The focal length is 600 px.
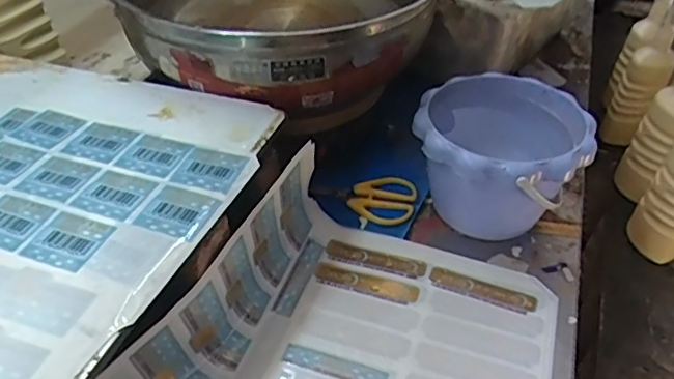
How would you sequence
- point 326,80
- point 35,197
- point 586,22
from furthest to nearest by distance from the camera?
point 586,22 > point 326,80 > point 35,197

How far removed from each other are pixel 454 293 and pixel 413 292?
0.119 ft

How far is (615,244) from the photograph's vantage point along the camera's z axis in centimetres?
96.5

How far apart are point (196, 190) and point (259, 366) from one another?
0.489 feet

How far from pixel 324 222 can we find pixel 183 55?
19.7 cm

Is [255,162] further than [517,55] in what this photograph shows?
No

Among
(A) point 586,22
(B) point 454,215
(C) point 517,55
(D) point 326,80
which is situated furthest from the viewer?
(A) point 586,22

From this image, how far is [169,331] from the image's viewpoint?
41.5 centimetres

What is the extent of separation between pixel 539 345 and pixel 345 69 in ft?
0.901

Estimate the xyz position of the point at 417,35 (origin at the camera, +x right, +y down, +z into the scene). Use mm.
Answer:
(73, -140, 546)

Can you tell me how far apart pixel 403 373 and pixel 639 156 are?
0.723 m

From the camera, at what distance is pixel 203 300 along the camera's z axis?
1.408ft

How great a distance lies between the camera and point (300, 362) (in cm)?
47.0

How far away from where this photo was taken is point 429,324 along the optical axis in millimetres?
501

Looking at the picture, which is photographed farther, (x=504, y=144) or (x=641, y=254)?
(x=641, y=254)

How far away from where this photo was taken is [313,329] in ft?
1.623

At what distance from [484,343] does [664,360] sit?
1.416 ft

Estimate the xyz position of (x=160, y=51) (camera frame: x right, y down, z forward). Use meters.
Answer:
(-0.154, -0.120, 0.521)

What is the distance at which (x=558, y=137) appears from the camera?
54.2cm

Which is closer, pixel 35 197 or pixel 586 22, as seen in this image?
pixel 35 197

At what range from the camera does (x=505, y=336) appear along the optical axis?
19.38 inches

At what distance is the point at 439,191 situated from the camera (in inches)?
22.12

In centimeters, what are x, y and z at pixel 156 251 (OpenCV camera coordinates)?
(-11.6, 4.0, 38.4)
